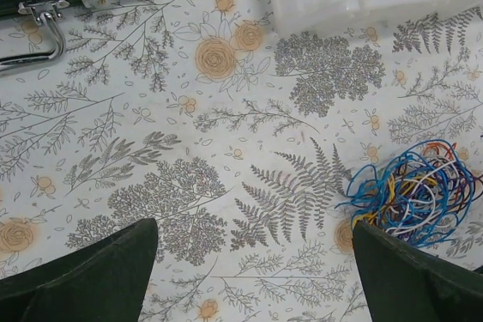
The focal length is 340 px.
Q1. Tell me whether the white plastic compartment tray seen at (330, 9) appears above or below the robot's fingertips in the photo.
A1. above

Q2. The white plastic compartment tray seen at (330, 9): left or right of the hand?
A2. right

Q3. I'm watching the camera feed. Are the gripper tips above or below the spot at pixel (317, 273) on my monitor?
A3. above

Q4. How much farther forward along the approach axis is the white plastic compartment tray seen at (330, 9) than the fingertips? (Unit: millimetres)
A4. 215

